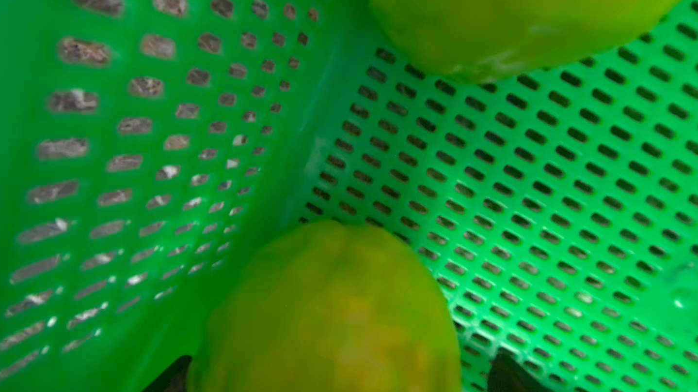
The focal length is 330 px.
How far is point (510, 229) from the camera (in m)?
0.119
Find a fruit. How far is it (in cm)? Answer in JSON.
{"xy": [325, 384], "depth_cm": 7.3}
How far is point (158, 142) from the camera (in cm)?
6.5
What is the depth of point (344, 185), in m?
0.123
